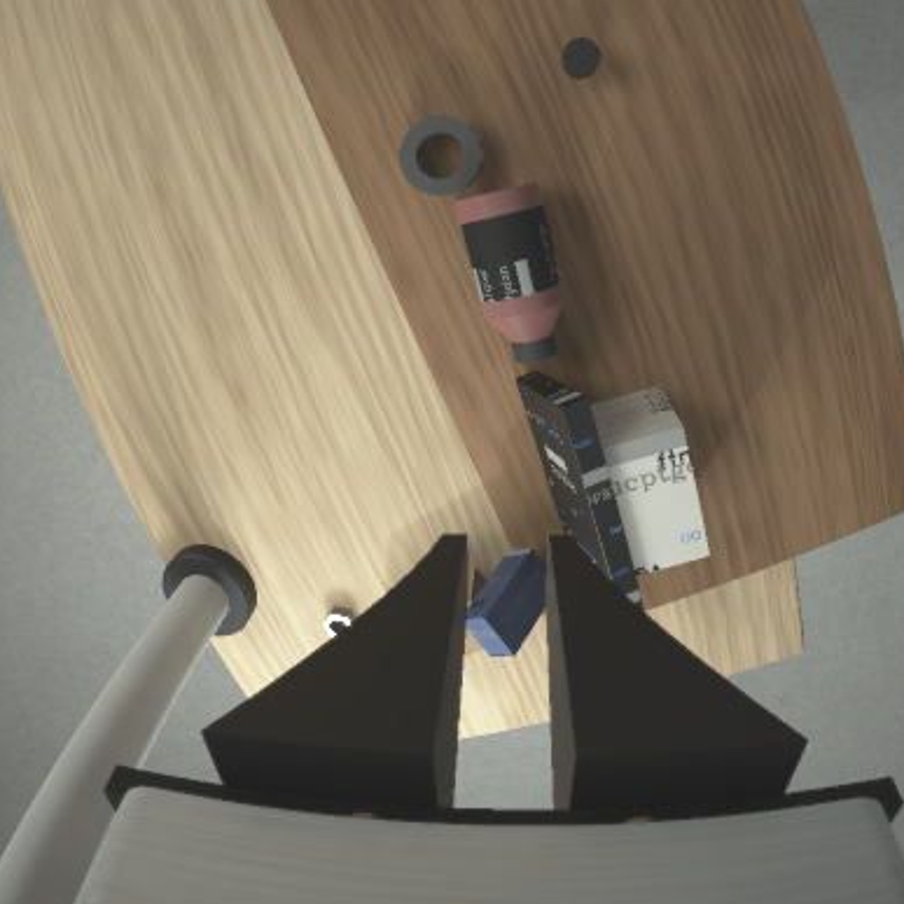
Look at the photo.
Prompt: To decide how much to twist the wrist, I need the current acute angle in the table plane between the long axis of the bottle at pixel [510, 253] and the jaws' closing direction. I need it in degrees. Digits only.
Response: 76

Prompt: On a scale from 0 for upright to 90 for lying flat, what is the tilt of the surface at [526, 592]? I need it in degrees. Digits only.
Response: 32

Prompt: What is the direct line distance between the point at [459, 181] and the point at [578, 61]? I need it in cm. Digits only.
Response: 11.1

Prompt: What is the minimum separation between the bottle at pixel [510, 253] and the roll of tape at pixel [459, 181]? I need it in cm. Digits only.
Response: 0.6

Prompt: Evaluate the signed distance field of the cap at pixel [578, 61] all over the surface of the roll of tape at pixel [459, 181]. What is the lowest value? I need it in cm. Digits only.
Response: 7.5

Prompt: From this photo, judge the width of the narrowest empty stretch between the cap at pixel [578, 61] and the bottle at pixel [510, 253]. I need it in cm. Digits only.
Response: 7.8

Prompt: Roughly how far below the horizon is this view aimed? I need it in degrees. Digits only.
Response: 67

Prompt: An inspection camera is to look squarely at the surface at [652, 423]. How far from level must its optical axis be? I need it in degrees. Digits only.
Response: 1

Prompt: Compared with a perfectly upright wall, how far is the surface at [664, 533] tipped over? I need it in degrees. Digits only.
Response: 90

